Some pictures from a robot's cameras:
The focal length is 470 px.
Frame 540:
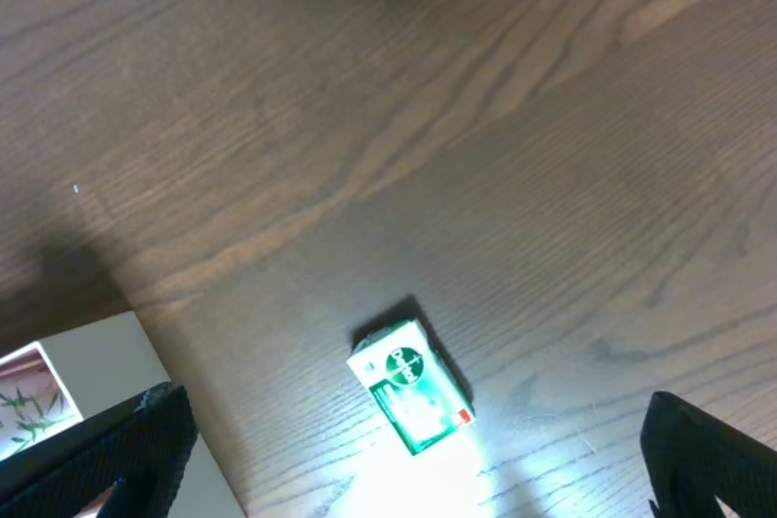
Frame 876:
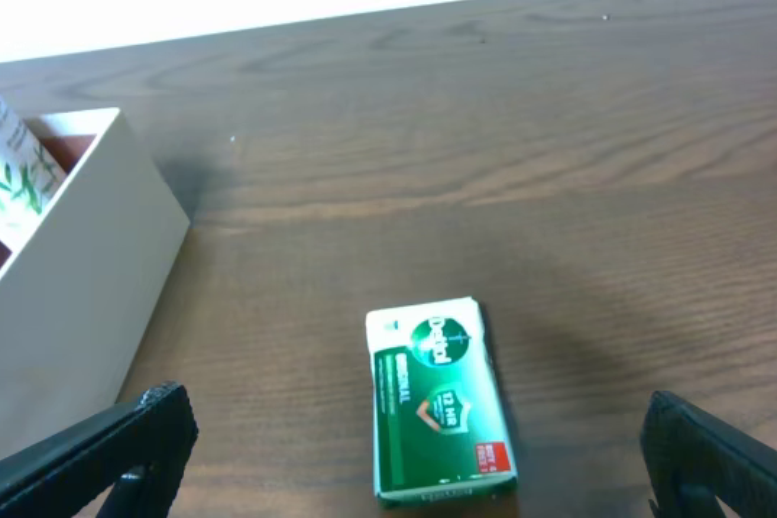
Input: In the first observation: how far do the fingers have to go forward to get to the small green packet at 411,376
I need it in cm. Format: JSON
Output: {"value_cm": 19.1}
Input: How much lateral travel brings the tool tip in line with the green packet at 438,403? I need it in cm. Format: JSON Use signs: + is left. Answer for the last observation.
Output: {"left_cm": -1.1}
